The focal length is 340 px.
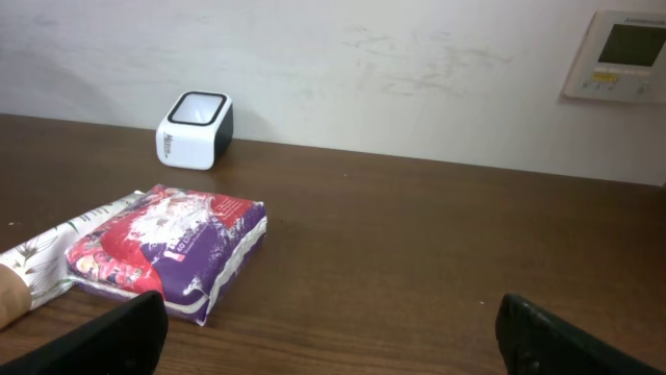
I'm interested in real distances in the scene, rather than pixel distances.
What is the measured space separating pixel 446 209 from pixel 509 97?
0.24 meters

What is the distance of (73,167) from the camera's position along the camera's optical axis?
496 millimetres

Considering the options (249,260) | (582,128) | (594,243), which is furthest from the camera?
(582,128)

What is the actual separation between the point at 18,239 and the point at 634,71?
33.79 inches

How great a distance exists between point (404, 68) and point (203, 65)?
342 mm

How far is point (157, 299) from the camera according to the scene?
0.09 metres

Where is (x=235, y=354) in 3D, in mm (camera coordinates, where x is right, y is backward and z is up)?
(-73, -261, -131)

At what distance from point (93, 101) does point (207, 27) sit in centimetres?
27.9

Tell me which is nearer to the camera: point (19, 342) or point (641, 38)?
point (19, 342)

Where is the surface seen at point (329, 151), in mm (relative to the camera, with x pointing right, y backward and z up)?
(-1, -623, 64)

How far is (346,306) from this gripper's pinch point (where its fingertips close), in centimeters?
23.1

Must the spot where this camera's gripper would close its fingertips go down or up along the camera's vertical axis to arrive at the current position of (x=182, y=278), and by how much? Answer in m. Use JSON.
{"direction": "down", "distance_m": 0.036}

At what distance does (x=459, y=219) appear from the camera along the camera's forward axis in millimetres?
458

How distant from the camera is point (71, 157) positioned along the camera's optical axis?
0.52 meters

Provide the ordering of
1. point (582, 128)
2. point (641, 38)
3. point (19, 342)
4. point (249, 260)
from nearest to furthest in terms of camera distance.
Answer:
point (19, 342)
point (249, 260)
point (641, 38)
point (582, 128)

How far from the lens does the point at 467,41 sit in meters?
0.53

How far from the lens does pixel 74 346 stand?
6.4 cm

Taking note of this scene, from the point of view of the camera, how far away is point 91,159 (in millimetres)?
520

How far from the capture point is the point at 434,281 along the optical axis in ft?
1.14

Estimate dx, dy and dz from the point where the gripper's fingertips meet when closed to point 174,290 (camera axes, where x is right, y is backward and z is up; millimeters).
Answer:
(-118, -160, -44)

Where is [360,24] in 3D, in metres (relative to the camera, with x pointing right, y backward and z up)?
(0.048, -0.528, 0.254)

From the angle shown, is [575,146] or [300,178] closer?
[300,178]

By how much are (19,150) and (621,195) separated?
3.248 feet

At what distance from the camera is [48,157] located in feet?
1.69

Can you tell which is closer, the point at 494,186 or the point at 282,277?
the point at 282,277

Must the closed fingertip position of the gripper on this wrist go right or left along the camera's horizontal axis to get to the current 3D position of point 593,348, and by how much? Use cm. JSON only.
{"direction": "right", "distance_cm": 5.0}

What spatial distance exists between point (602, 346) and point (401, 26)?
0.54 m
